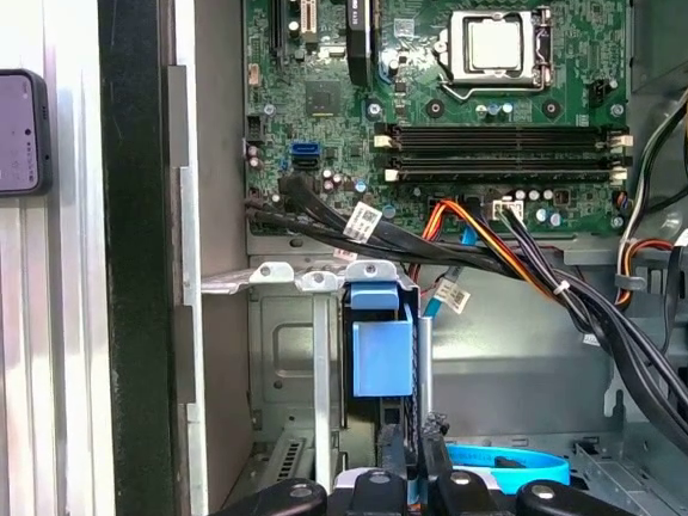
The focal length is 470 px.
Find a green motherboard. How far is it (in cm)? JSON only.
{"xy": [303, 99], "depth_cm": 29.7}
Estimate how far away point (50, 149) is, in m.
0.306
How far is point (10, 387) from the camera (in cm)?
31.7
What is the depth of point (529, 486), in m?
0.111
